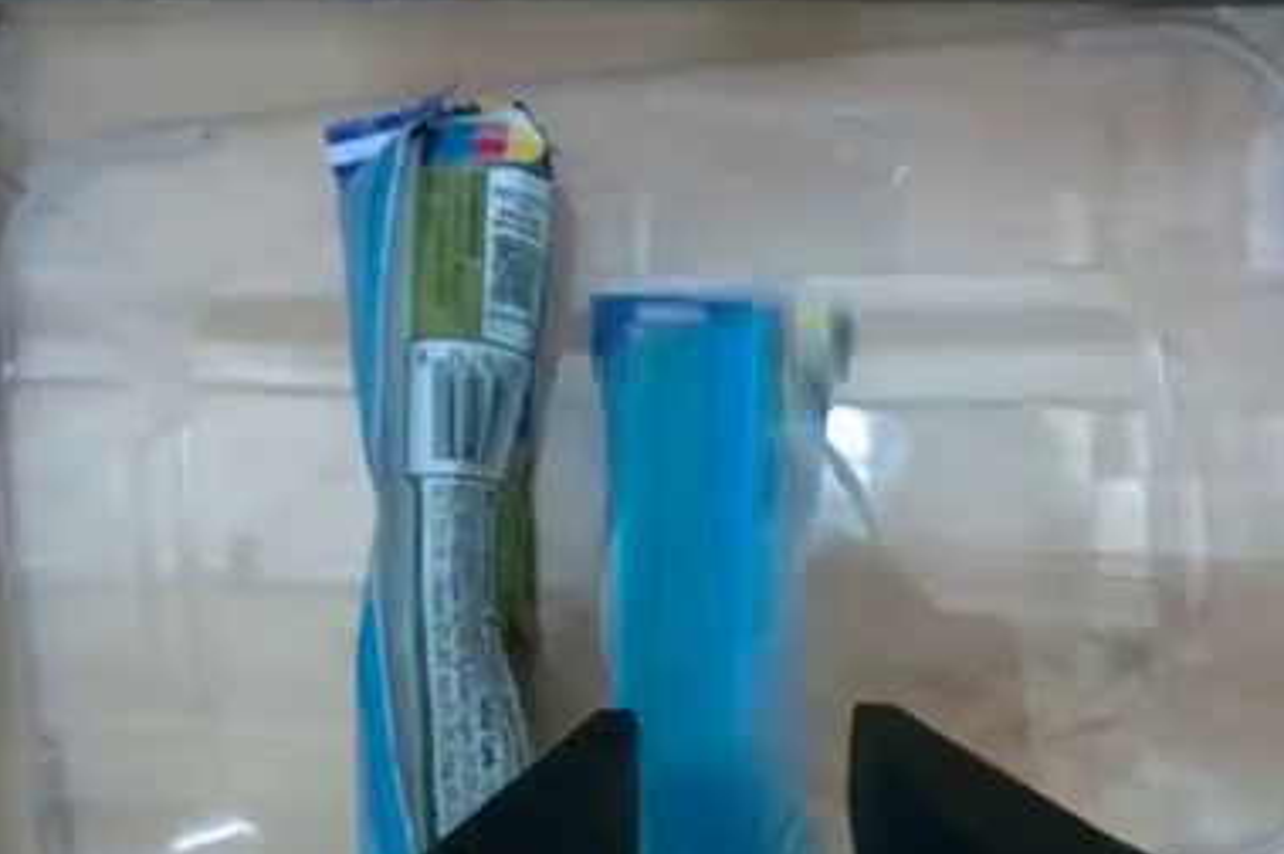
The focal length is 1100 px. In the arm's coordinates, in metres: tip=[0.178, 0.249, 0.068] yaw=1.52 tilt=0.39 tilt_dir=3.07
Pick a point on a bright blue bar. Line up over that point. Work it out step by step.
Bright blue bar: at (713, 594)
Going straight down, the gripper lands at: (740, 744)
Error right in the image: about -0.004 m
Error up in the image: about 0.017 m
Image right, in the arm's axes = (cos(yaw), sin(yaw)) = (cos(1.52), sin(1.52)) = (0.051, 0.999)
Image up, in the arm's axes = (-sin(yaw), cos(yaw)) = (-0.999, 0.051)
Move = error right * image right + error up * image up = -0.004 * (0.051, 0.999) + 0.017 * (-0.999, 0.051) = (-0.017, -0.003) m
New position = tip + move = (0.178, 0.249) + (-0.017, -0.003) = (0.161, 0.246) m
Length of the move = sqrt((-0.017)^2 + (-0.003)^2) = 0.017 m
Lined up before moving (within 0.02 m)? 0.017 < 0.02, so yes
